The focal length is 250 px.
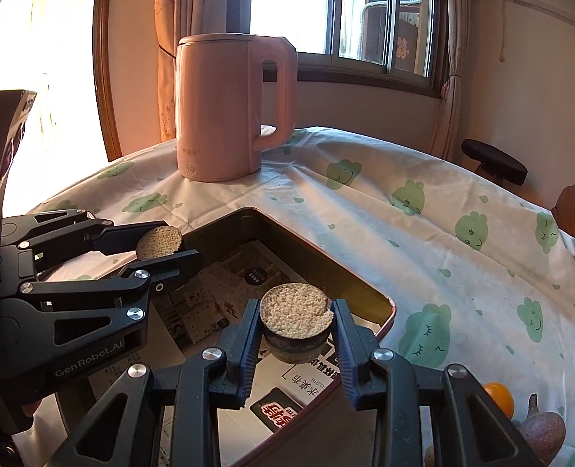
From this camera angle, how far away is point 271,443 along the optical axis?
0.262 feet

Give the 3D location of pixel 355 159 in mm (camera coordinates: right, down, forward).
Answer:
(95, -104, 335)

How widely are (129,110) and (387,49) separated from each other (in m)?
1.575

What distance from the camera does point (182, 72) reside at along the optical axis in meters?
0.270

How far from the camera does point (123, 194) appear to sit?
0.322 m

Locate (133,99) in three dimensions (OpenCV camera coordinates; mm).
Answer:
(-588, -514, 734)

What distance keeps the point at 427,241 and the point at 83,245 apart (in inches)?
12.22

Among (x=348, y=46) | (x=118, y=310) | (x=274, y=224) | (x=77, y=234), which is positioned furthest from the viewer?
(x=348, y=46)

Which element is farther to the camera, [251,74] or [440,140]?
[440,140]

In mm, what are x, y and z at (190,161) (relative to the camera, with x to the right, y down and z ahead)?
(-141, -106, 340)

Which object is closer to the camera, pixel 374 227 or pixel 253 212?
pixel 253 212

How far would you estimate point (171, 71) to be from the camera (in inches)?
27.34

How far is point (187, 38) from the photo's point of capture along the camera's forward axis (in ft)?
0.796

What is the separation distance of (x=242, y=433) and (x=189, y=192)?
0.296 metres

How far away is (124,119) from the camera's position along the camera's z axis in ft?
2.497

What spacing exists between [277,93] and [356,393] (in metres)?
0.329

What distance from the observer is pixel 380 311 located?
147mm

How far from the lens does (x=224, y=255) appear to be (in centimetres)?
22.4

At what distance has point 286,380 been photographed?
139 mm

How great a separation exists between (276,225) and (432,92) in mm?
2132

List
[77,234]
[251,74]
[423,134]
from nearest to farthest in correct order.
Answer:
[77,234] → [251,74] → [423,134]

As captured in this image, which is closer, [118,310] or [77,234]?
[118,310]

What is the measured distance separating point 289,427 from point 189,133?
1.159 feet
